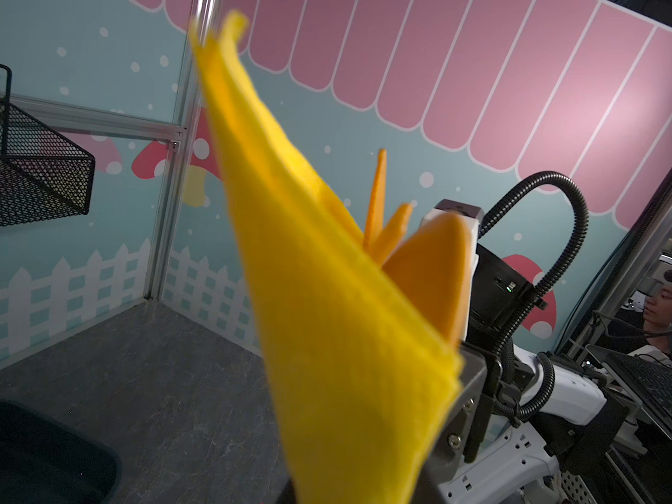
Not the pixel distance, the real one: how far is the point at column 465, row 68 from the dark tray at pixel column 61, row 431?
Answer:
869 mm
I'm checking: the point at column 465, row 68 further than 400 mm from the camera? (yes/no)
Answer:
yes
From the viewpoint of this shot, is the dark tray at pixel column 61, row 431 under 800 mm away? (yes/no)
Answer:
yes
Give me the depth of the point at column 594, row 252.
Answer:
539 mm
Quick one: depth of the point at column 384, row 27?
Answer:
548 mm
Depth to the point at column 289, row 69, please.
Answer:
622 mm
